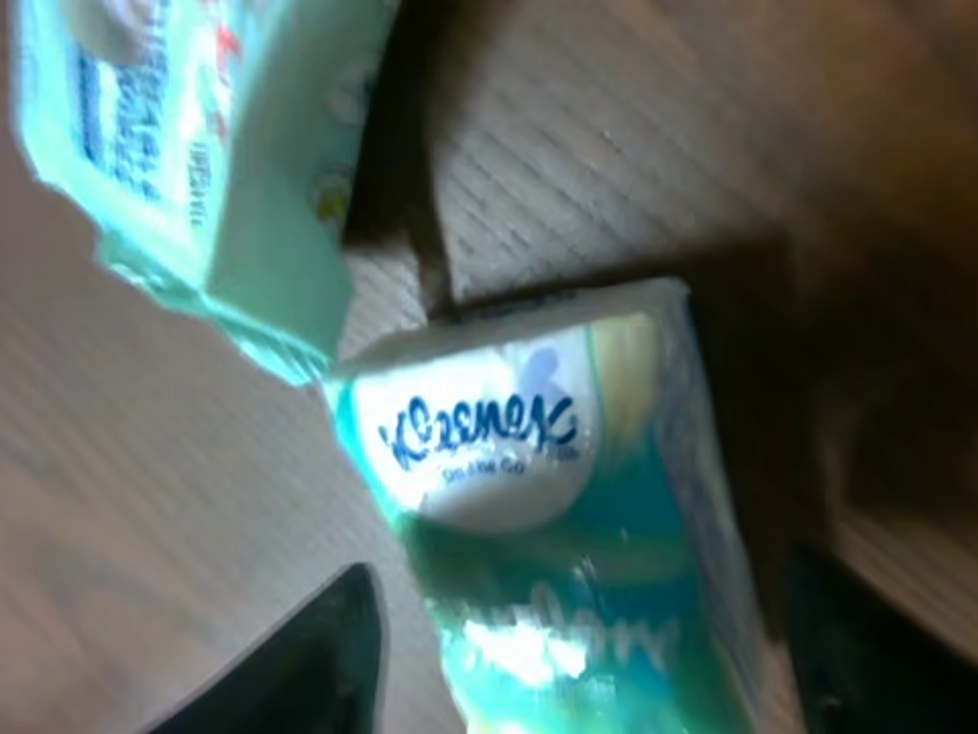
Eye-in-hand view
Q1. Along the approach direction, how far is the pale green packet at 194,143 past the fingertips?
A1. around 19 millimeters

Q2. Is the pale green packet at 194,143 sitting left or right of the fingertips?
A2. left

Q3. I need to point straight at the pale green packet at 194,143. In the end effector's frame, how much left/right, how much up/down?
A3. left: 48 millimeters and up: 62 millimeters

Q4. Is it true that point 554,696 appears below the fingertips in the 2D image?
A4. yes

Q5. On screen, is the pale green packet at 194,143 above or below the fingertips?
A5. above

